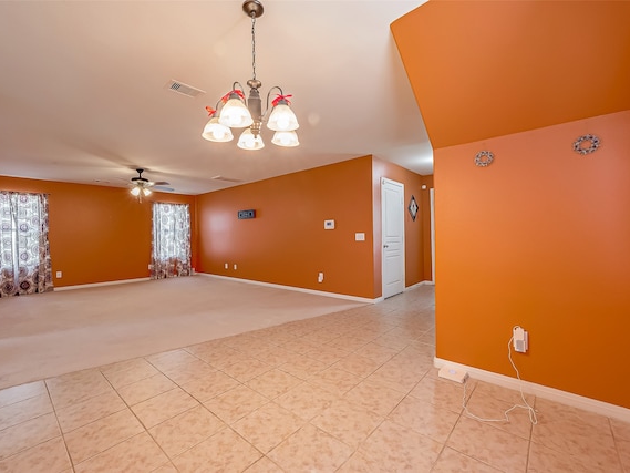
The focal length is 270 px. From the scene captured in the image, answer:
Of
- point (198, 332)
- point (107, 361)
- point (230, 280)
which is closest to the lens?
point (107, 361)

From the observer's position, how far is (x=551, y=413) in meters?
1.85

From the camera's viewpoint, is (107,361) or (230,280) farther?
(230,280)

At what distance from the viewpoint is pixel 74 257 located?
619 centimetres

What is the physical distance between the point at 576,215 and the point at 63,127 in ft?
16.6

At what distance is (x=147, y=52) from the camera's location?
6.35ft

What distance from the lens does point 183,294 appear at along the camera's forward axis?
5.63 m

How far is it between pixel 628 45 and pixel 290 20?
1.85m

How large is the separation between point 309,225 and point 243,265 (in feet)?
8.23

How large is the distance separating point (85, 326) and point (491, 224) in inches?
190

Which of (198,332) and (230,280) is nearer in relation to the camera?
(198,332)

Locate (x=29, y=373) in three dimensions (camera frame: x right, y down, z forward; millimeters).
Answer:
(-2466, 1185, 2258)

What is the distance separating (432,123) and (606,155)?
109 cm

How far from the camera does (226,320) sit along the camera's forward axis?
12.5 feet

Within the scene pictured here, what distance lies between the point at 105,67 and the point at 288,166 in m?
3.42

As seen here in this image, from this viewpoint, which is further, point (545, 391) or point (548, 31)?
point (545, 391)

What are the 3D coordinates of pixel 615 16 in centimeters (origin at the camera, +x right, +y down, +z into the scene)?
(150, -111, 144)

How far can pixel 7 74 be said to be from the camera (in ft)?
6.92

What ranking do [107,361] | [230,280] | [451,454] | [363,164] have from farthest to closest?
1. [230,280]
2. [363,164]
3. [107,361]
4. [451,454]

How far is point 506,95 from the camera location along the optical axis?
1923 millimetres

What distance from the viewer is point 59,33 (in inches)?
67.9

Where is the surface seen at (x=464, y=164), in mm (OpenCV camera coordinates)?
(1241, -600, 2336)

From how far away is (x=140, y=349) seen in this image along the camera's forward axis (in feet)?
9.15
